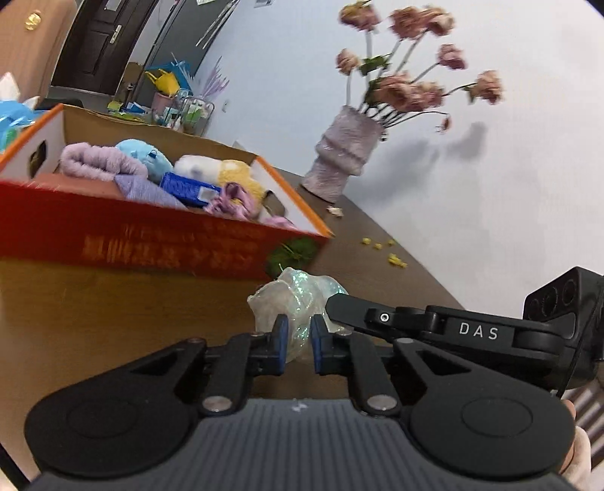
the spot at 285,456 distance to camera (mm): 42
more remote of the spot at 526,328 and the red cardboard box at 132,242: red cardboard box at 132,242
camera depth of the pink fuzzy vase at 345,155 (mm): 630
closer to camera (the blue plush at 145,157 vs the spot at 256,26): blue plush at 145,157
closest to lens, the spot at 476,48 or the spot at 424,349: spot at 424,349
